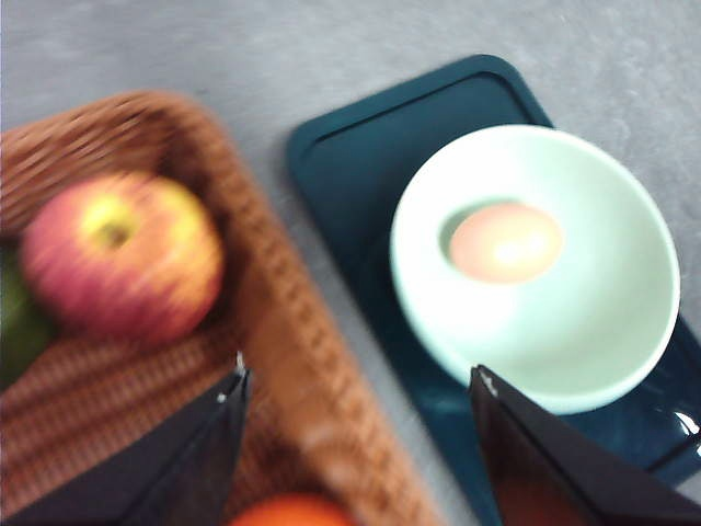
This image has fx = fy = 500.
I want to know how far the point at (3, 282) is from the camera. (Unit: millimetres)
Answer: About 200 millimetres
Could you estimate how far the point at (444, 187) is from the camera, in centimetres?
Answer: About 26.5 centimetres
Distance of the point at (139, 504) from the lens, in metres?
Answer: About 0.074 metres
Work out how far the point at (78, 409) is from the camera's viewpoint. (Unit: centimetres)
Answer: About 23.3 centimetres
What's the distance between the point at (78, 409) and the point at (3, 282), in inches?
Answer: About 2.7 inches
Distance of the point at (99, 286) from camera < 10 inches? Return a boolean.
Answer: True
